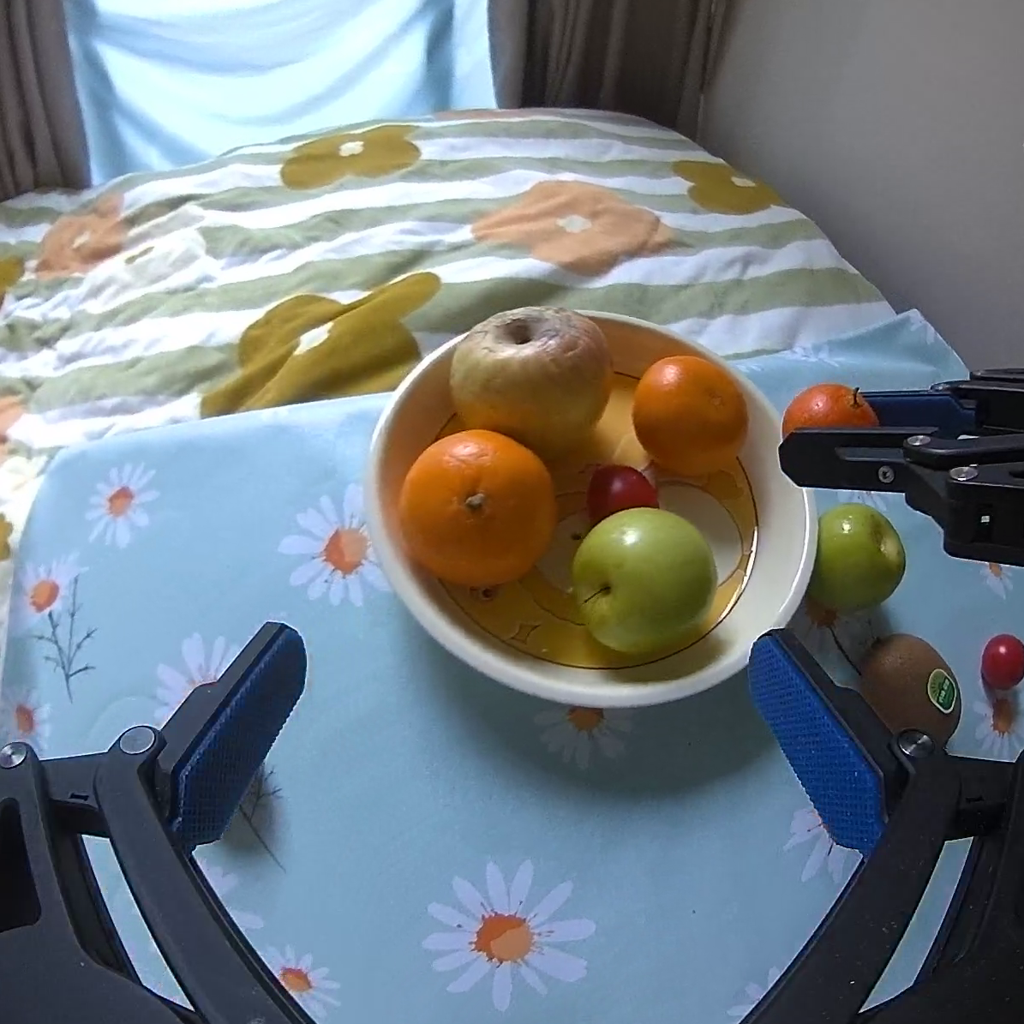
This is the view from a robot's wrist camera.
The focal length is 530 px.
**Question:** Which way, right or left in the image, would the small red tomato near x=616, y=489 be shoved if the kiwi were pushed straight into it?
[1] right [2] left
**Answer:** [2] left

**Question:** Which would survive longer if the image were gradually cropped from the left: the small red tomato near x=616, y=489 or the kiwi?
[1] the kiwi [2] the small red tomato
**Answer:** [1] the kiwi

